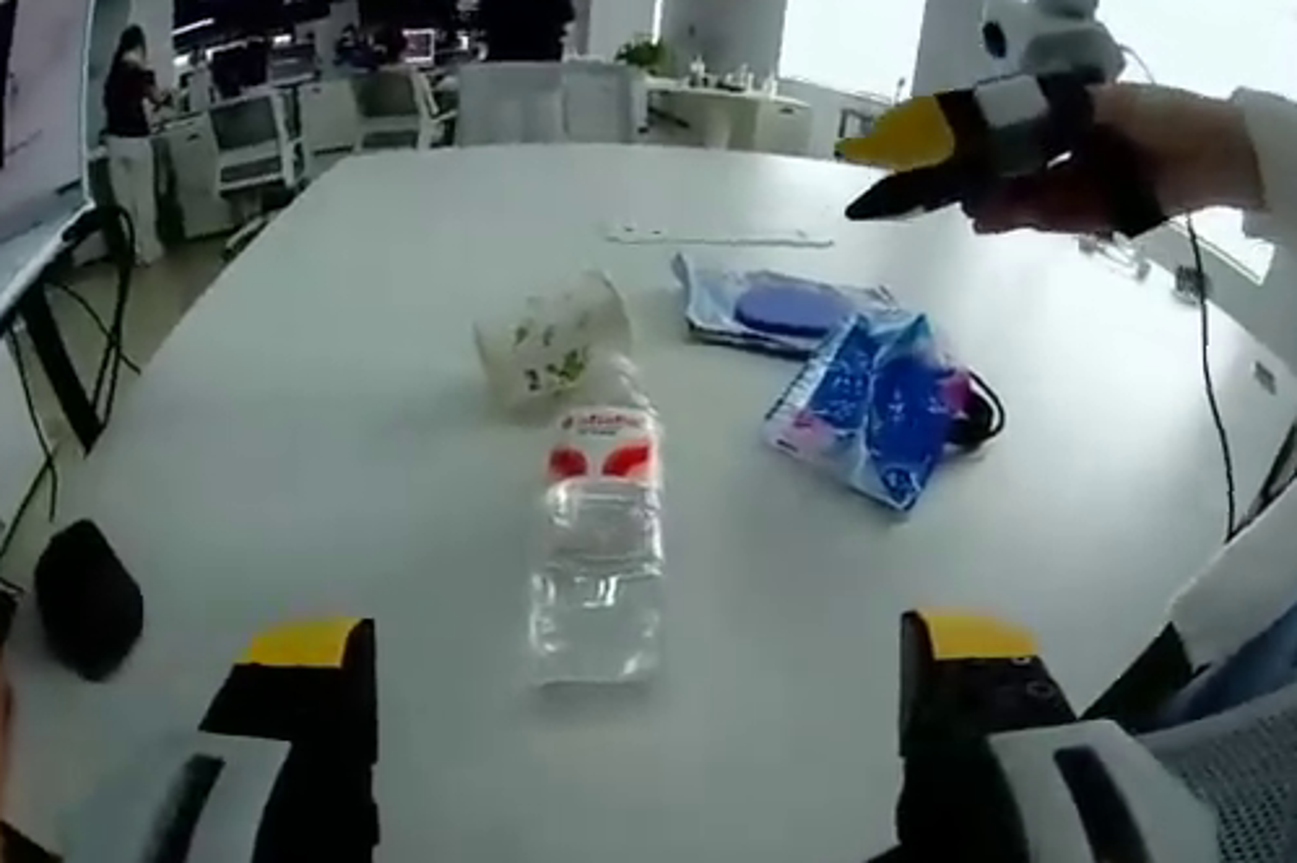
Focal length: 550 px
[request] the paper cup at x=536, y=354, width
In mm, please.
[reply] about 57 mm
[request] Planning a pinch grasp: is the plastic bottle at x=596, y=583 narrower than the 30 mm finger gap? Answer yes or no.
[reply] no
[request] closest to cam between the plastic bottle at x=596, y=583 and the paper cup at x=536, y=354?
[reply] the plastic bottle
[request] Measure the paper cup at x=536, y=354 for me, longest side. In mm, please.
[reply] about 90 mm
